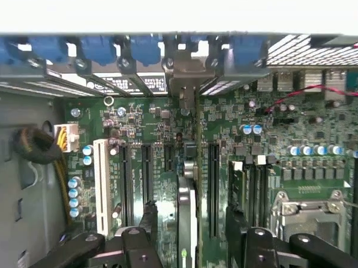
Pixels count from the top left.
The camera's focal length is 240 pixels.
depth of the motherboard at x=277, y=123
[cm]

22.2

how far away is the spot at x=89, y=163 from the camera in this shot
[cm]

21.4

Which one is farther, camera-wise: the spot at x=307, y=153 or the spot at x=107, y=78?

spot at x=307, y=153

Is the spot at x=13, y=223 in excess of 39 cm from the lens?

No.

